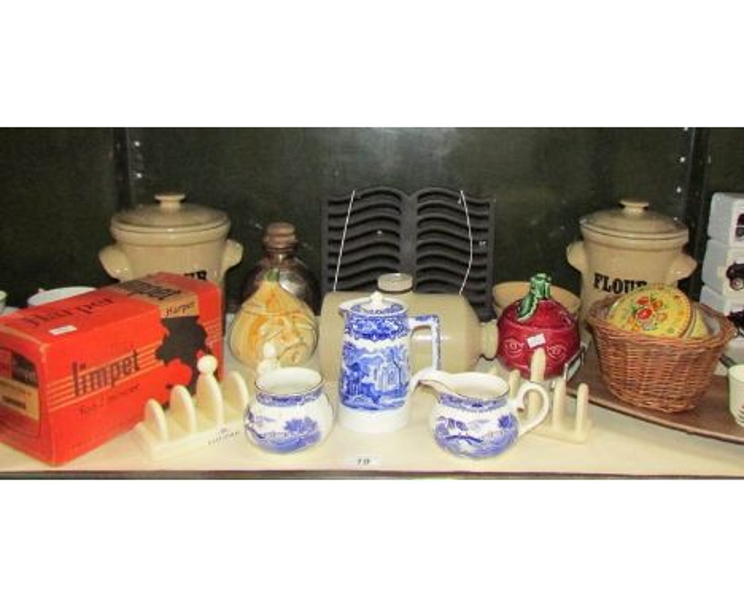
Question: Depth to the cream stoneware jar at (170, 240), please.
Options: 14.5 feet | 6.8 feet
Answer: 6.8 feet

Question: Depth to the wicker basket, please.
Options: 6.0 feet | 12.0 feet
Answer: 6.0 feet

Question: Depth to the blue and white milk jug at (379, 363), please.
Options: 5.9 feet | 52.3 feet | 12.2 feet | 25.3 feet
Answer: 5.9 feet

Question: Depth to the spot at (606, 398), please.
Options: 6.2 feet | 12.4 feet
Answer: 6.2 feet

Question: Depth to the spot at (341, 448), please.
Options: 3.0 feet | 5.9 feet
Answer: 5.9 feet

